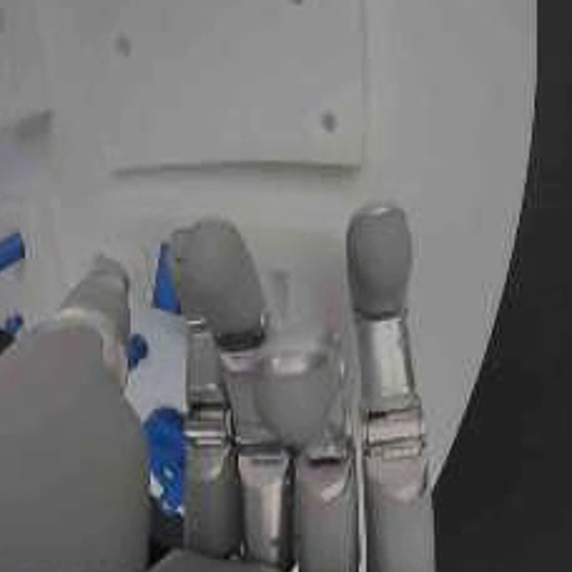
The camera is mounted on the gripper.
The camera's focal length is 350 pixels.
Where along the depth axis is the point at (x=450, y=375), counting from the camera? 12.2 cm
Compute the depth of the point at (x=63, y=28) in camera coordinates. 12.6 cm
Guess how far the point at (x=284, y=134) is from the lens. 11.0 cm
